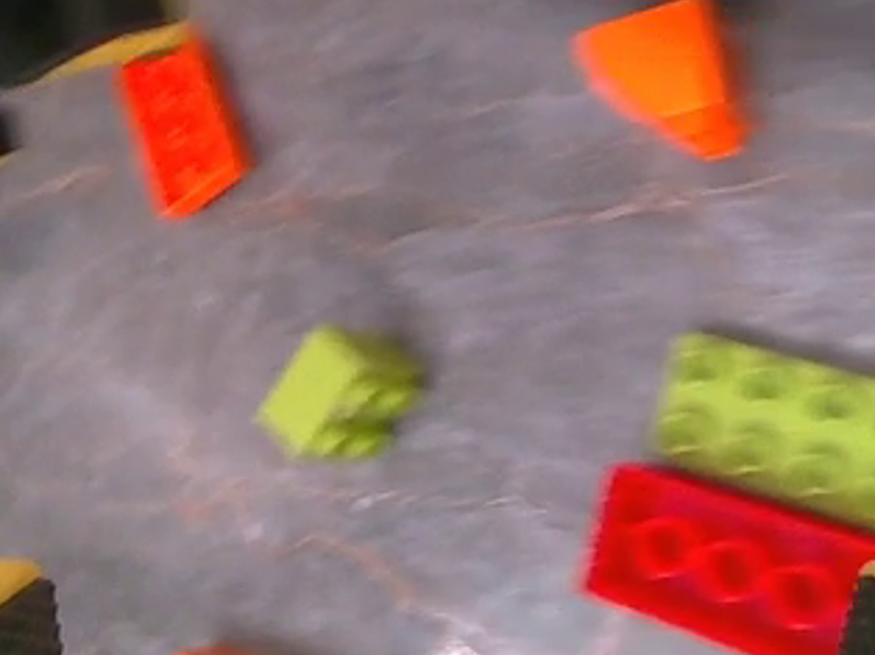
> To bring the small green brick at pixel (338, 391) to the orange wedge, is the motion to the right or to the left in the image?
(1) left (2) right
2
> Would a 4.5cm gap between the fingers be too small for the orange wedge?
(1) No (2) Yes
1
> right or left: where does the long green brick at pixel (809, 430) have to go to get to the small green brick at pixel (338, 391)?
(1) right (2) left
2
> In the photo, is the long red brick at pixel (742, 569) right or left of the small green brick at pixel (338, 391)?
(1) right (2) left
1
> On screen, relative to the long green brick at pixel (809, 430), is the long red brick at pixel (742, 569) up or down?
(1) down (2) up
1
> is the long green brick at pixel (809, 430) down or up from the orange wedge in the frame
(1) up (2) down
2
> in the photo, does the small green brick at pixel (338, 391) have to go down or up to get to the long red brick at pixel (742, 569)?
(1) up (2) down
2
